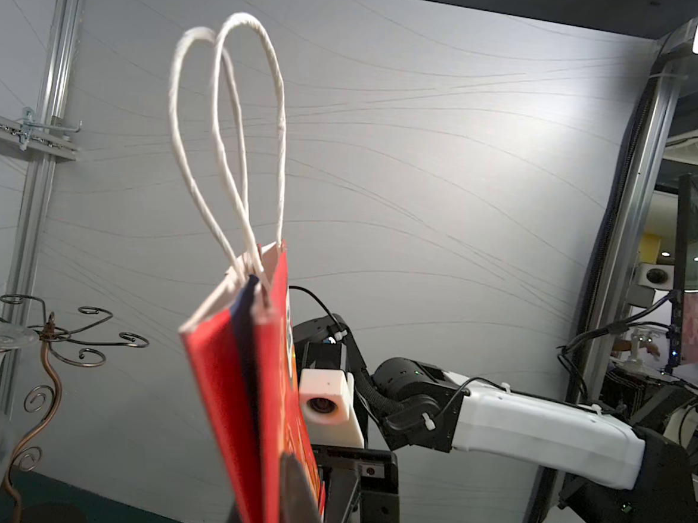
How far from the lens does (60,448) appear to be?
2.281 ft

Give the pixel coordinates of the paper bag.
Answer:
[253,401]

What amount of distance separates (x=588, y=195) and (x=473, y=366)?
32.7cm

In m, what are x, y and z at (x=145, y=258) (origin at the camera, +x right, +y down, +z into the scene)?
(-0.386, -0.006, 0.702)

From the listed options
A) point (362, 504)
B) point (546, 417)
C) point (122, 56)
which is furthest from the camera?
point (122, 56)

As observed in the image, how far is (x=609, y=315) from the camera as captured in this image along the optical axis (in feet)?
2.411

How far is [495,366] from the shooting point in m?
0.754

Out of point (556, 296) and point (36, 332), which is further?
point (556, 296)

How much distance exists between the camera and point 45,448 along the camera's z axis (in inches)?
27.27

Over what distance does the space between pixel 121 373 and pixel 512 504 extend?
73.6cm

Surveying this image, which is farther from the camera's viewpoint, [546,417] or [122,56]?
[122,56]

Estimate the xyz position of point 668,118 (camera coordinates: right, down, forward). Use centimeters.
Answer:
(48.3, -20.9, 72.4)

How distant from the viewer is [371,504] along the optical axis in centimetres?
30.0

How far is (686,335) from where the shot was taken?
0.574 meters

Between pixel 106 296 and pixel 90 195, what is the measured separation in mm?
187

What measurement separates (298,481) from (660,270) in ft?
2.565

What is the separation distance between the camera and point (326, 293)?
28.64 inches

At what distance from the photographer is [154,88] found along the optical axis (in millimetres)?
688
